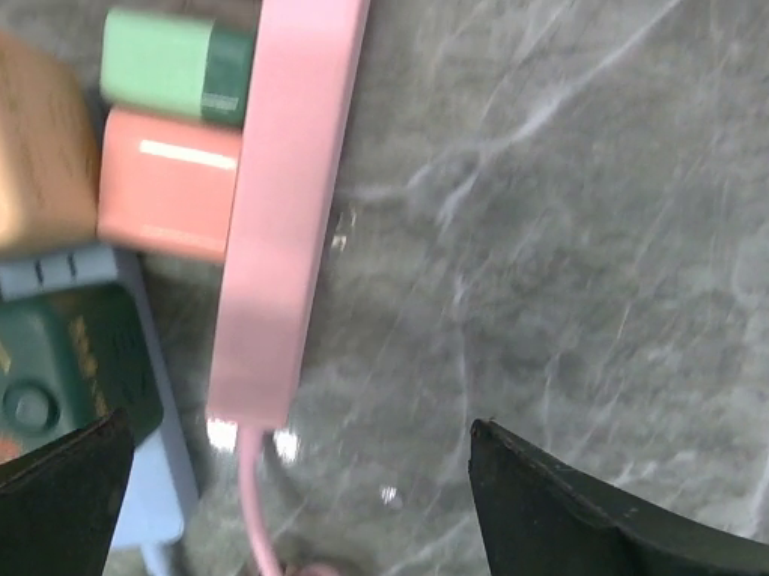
**Question:** Euclidean distance to the gripper's fingertips: which is smaller, that of the blue strip at <152, 477> or that of the pink power strip at <295, 206>? Name the object.
**Answer:** the pink power strip

**Question:** which one's closer to the fingertips, the green plug at <178, 63> or the salmon plug at <167, 184>?
**Answer:** the salmon plug

**Question:** To place the pink power strip at <295, 206> at the dark green adapter, would a person move it down or up in the picture?
**Answer:** down

**Question:** With the green plug at <178, 63> as the goal, is the required motion of the dark green adapter to the left or to the right in the image?
**Answer:** right

